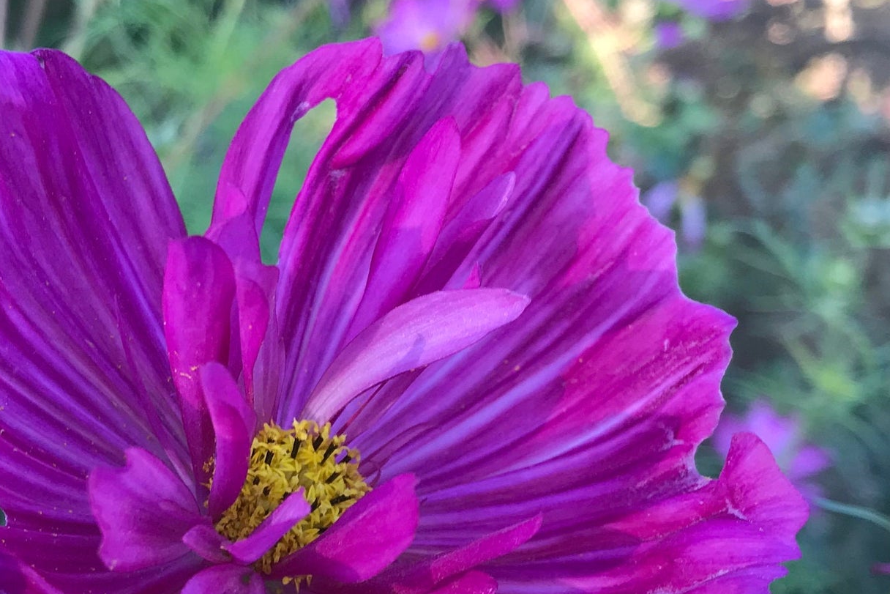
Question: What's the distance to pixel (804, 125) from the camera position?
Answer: around 36.9 cm

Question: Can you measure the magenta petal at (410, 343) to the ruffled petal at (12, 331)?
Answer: around 3.3 cm

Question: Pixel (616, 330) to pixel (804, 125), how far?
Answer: around 25.6 cm

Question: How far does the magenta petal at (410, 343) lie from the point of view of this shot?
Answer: around 12.5 cm

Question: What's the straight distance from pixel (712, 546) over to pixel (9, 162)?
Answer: around 6.4 cm

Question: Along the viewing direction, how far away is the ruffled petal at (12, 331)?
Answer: around 12.6 cm

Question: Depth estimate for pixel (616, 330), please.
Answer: around 13.5 cm

